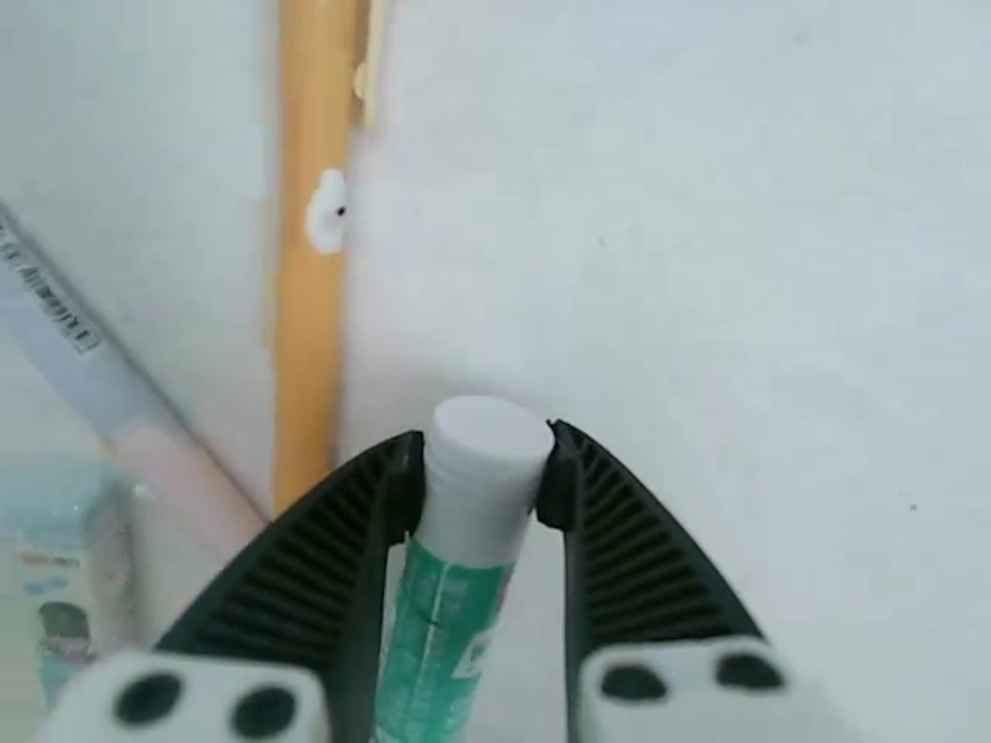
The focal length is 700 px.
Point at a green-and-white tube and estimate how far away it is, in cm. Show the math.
Location: (465, 542)
Endpoints: (408, 561), (506, 591)
Apparent size = √((506 - 408)² + (591 - 561)²) = 102 px
True size ≈ 1.9 cm
Depth = focal length × true size / apparent size = 700 × 1.9 / 102 = 13.0 cm
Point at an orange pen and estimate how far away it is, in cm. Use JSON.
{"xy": [318, 232], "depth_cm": 11.2}
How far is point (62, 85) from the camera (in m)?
0.107
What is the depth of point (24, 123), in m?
0.110
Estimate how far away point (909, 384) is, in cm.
12.4
